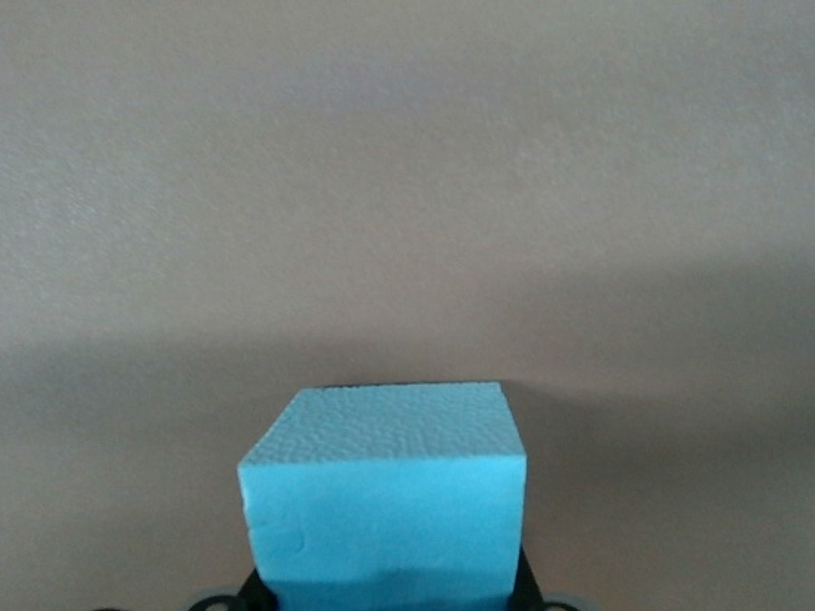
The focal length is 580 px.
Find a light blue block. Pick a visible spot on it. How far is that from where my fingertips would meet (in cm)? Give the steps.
Where the fingertips would meet: at (399, 578), depth ≈ 16.4 cm
Light blue block: at (382, 491), depth ≈ 12.0 cm
Forward = object depth − fingertip depth = 12.0 − 16.4 = -4.4 cm
Right of the fingertips ≈ -0.1 cm
Down from the fingertips ≈ -3.5 cm
Straight-line distance = √(forward² + right² + down²) = √((-4.4)² + (-0.1)² + (-3.5)²) = 5.6 cm
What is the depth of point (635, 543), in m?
0.187
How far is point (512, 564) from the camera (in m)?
0.125
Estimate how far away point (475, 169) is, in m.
0.164
